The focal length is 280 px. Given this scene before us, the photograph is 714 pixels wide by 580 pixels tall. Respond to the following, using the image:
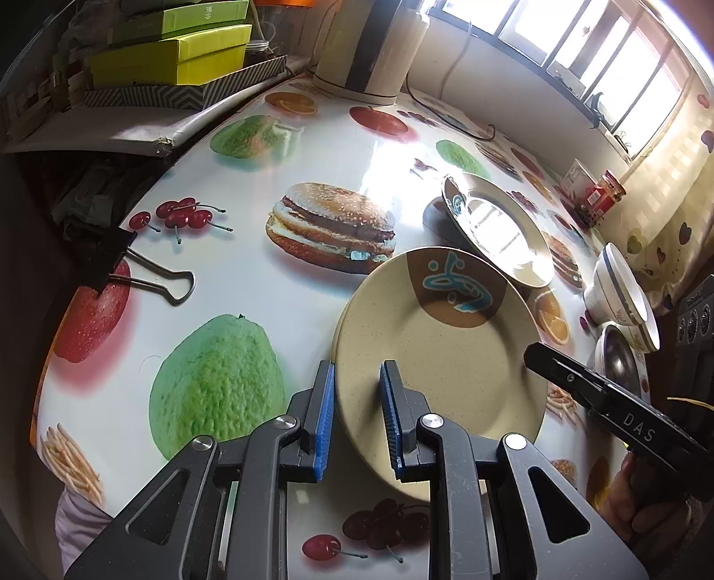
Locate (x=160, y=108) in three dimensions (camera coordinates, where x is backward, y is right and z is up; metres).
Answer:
(-0.227, -0.258, 0.253)

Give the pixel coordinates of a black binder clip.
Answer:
[112,259]

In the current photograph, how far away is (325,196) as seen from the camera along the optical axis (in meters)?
0.207

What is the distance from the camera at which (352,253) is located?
187 mm

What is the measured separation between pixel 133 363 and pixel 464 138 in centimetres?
51.4

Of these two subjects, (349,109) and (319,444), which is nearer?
(319,444)

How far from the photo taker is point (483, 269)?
0.549 ft

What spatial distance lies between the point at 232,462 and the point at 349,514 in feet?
0.279

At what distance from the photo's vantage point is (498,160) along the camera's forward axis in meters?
0.382

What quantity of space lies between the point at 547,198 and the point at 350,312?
1.573 ft

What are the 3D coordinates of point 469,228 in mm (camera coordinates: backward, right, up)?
(-229, 104, 64)

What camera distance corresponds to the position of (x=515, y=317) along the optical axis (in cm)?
16.7

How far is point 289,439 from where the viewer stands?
0.236 feet

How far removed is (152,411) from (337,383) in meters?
0.101

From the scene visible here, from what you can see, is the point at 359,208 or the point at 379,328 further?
the point at 359,208

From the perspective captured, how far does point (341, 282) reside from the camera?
174mm

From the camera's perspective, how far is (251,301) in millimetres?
151

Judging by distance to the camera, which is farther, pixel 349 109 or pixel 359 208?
pixel 349 109
